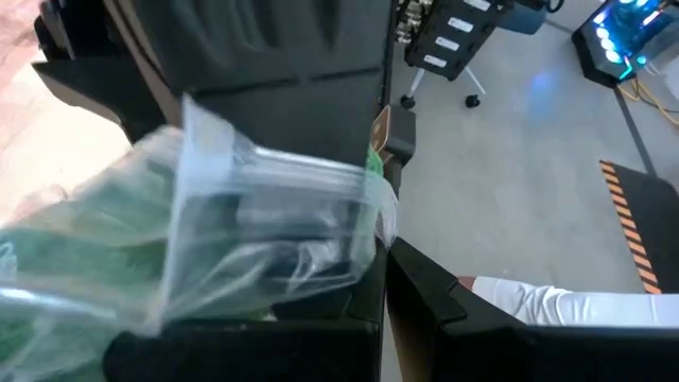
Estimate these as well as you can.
Estimate depth: the spot at pixel 575,185. In this image, the depth of the spot at pixel 575,185 is roughly 5.1 feet.
Distance of the spot at pixel 558,44 from the lens? The picture puts the spot at pixel 558,44 at a depth of 7.3 feet.
Is the spot at pixel 47,171 nearer to the camera than the spot at pixel 539,196, or the other way round? In the depth comparison of the spot at pixel 539,196 and the spot at pixel 47,171, the closer one is the spot at pixel 47,171.
Guess how far the spot at pixel 585,110 is from the lens. As far as I can tell, the spot at pixel 585,110 is 6.3 feet from the camera.
Check which of the spot at pixel 161,25 and the spot at pixel 406,333 is farther from the camera. Measured from the camera, the farther of the spot at pixel 161,25 and the spot at pixel 406,333 is the spot at pixel 406,333.
